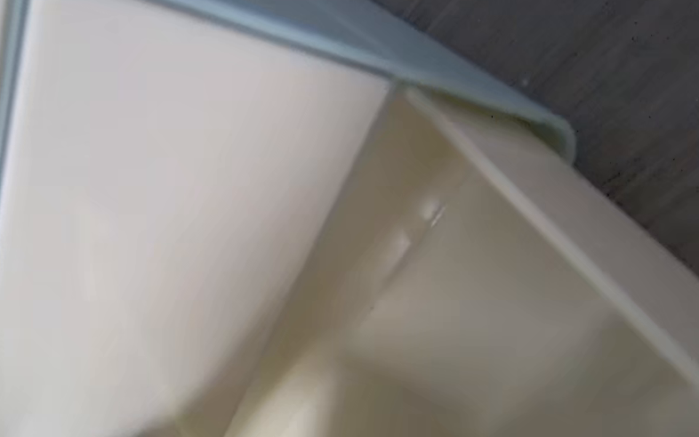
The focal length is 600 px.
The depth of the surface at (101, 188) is 0.08 m.
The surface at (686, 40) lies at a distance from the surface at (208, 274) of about 0.09 m.
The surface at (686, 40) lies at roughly 0.13 m from the camera.
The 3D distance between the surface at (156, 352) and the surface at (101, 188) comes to 0.03 m.
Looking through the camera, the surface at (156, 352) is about 0.10 m away.
